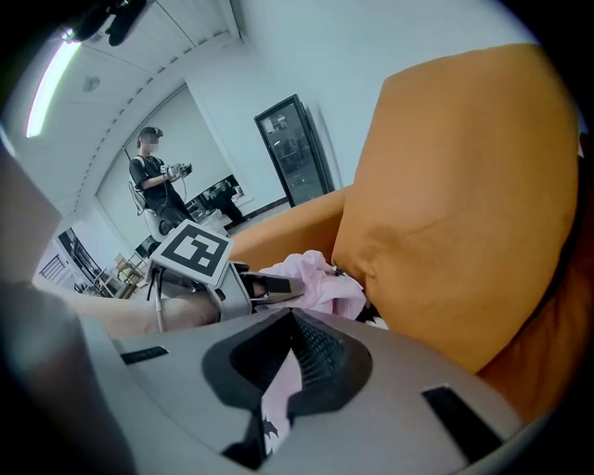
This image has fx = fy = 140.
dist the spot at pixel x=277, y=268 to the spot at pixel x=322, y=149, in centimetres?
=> 120.6 centimetres
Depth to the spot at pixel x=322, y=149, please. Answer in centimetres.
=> 107.9 centimetres
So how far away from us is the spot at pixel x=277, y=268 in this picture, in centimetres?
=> 23.5 centimetres
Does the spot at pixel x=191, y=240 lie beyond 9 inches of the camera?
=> no
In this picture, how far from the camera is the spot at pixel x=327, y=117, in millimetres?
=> 746 millimetres
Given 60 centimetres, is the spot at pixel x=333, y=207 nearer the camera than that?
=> yes
